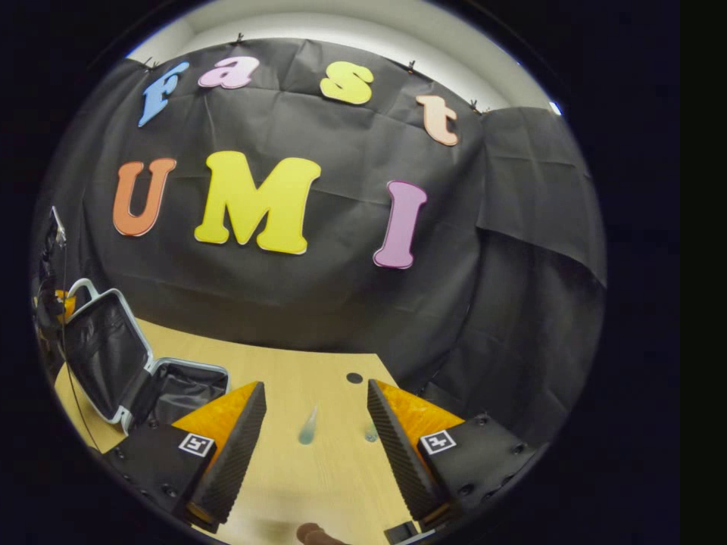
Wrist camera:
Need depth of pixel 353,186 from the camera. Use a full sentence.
Pixel 353,186 is at a depth of 74.6 cm.
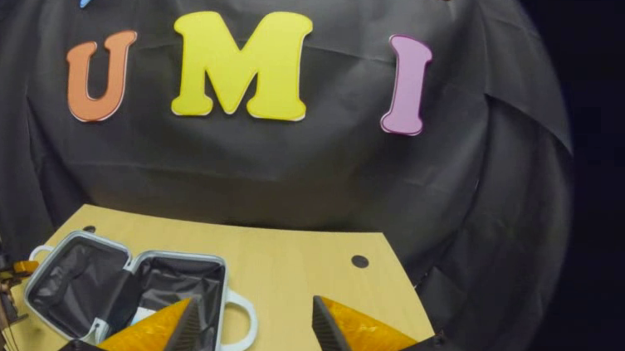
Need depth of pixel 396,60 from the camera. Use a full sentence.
Pixel 396,60 is at a depth of 69.6 cm.
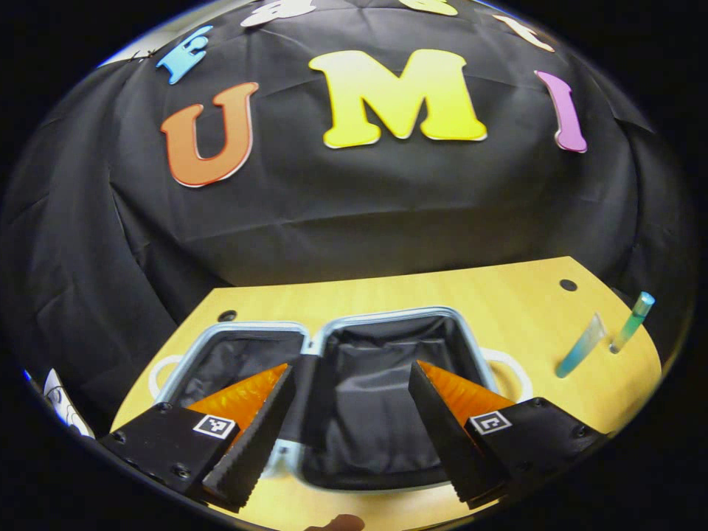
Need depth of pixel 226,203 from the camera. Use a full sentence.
Pixel 226,203 is at a depth of 47.2 cm.
